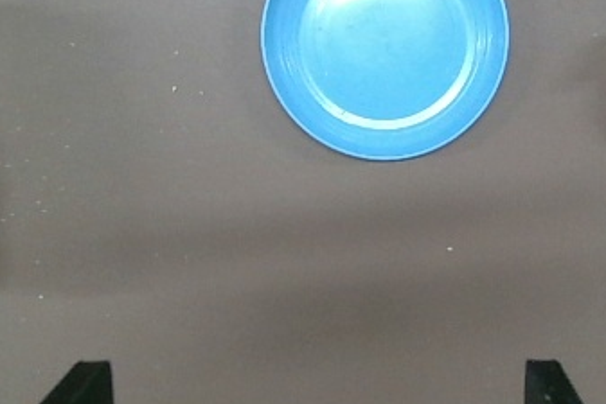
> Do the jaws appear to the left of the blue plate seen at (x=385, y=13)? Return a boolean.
true
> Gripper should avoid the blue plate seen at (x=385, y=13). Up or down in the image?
down
